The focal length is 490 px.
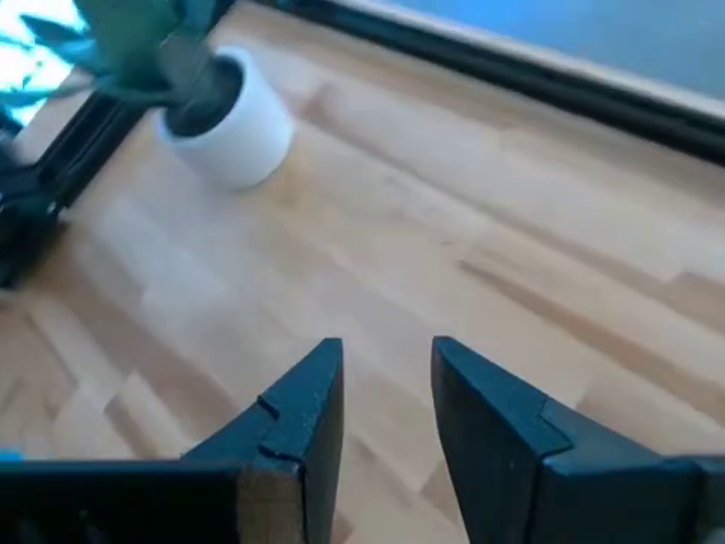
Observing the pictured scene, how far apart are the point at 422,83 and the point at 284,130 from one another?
127mm

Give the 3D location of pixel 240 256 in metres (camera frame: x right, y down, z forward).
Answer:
(-0.106, -0.014, 0.424)

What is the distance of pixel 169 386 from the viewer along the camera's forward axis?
15.81 inches

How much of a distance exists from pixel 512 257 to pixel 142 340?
1.050 feet

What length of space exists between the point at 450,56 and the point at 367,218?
0.499 ft

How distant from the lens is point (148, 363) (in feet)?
1.37

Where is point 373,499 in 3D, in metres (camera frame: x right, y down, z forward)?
(0.007, 0.147, 0.316)

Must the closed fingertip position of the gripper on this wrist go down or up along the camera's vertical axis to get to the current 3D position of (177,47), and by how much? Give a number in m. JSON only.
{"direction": "up", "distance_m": 0.162}

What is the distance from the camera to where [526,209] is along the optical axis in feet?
1.14

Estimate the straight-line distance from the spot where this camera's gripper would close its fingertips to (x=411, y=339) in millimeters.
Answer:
238

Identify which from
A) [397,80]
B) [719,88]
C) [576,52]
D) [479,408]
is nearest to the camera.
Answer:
[479,408]

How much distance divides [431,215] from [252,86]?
0.587 ft

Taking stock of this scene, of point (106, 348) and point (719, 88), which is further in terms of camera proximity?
point (106, 348)

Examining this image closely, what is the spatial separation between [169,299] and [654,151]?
0.40m

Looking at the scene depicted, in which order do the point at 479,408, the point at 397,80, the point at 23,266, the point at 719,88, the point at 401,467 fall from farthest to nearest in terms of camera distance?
the point at 23,266 → the point at 397,80 → the point at 719,88 → the point at 401,467 → the point at 479,408

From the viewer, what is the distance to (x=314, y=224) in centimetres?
40.8

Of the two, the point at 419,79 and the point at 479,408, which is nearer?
the point at 479,408

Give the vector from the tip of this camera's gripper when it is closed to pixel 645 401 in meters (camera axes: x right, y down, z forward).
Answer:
(0.155, 0.055, 0.174)

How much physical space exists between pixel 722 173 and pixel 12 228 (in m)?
0.62

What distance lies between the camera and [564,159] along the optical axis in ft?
1.15

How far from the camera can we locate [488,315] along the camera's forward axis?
0.33m

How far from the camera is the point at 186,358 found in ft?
1.33

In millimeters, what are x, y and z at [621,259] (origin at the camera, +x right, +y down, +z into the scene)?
(164, -8, 315)

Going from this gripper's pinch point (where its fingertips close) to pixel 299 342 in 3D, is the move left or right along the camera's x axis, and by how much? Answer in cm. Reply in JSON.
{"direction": "left", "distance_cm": 5.5}

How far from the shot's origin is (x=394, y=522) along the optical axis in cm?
30.7

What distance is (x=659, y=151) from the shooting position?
12.98 inches

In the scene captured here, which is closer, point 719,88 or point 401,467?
point 401,467
